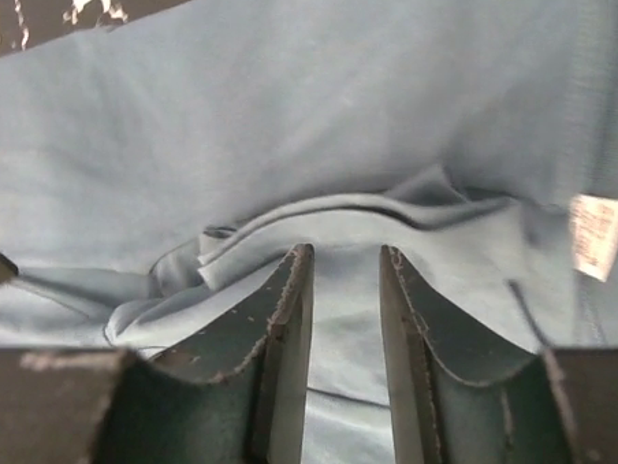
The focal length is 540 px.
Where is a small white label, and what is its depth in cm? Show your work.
Pixel: (599, 219)
Opposite edges: (584, 272), (602, 199)
Size in pixels = √((602 - 584)² + (272 - 199)²) = 75 px
Real size ≈ 2.6 cm
Depth = focal length × real size / size in pixels = 540 × 2.6 / 75 = 18.7 cm
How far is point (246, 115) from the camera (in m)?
0.240
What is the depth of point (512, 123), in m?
0.189
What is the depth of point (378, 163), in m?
0.217
